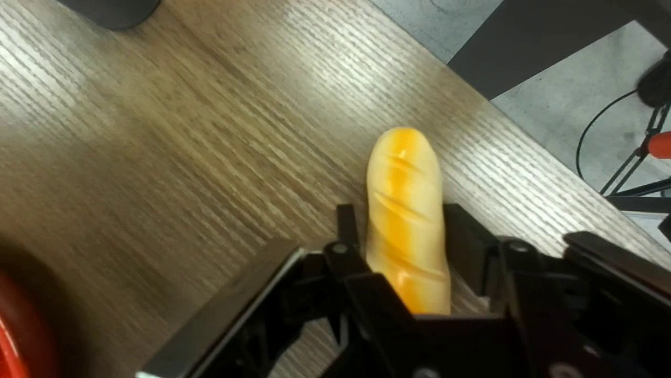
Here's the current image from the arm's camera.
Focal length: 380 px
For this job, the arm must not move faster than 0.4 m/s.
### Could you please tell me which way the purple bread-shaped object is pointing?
The bread-shaped object is pale yellow with an orange streak, not purple, and its rounded end points toward the top of the photo.

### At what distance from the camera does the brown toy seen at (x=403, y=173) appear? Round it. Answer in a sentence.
From the lens, the brown toy seen at (x=403, y=173) is about 0.16 meters away.

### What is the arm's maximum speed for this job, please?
0.4 m/s

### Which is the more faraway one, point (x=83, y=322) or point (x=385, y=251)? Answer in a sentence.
Of point (x=83, y=322) and point (x=385, y=251), the more remote from the camera is point (x=83, y=322).

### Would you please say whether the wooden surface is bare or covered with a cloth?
The wooden surface is bare, with its grain showing.

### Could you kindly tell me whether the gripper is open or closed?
Partly open, with an object between the jaws.

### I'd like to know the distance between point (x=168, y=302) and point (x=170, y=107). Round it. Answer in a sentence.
Point (x=168, y=302) and point (x=170, y=107) are 0.09 meters apart.

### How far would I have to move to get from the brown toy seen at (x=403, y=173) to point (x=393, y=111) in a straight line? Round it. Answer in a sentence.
A straight line from the brown toy seen at (x=403, y=173) to point (x=393, y=111) would be 0.03 meters long.

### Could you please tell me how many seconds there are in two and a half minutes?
There are 150 seconds in two and a half minutes.

